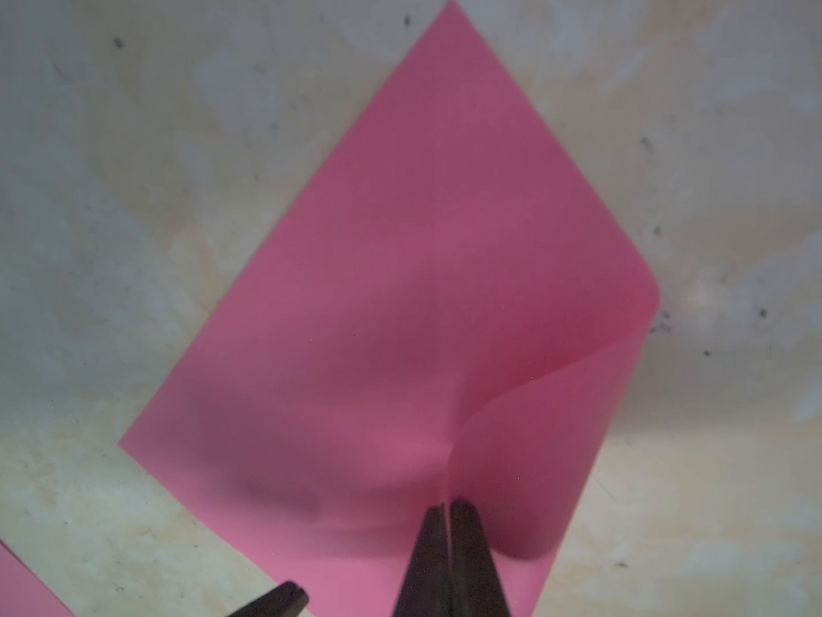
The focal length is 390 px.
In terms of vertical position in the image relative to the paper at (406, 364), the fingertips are further down.
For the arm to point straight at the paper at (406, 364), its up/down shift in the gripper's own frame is 0.029 m up.
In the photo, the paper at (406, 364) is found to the left of the gripper.
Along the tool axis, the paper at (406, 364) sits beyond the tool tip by 0.016 m.
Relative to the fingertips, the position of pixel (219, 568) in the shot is lower.
